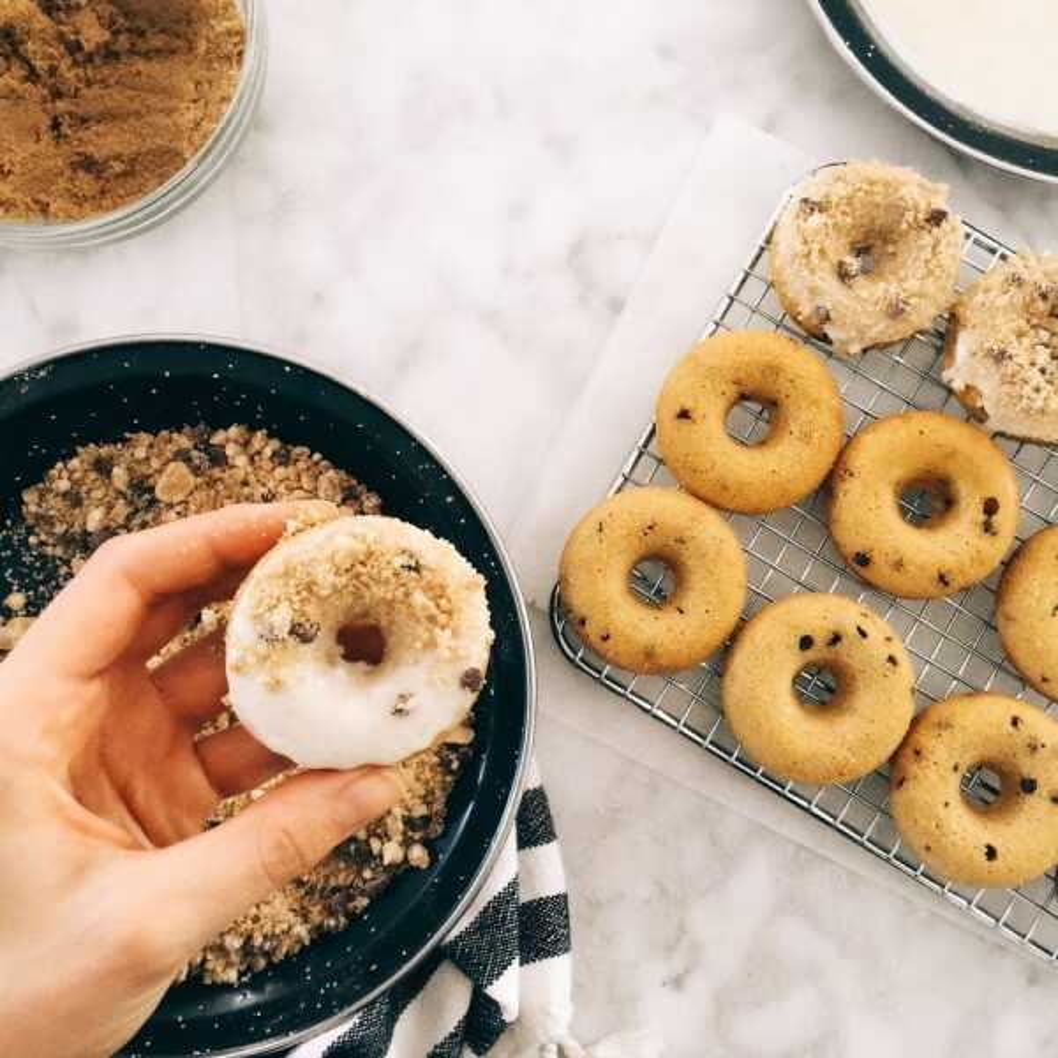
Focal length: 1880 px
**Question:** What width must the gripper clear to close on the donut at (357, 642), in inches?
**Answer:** 2.9 in

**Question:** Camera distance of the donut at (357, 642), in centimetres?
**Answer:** 52.8 cm

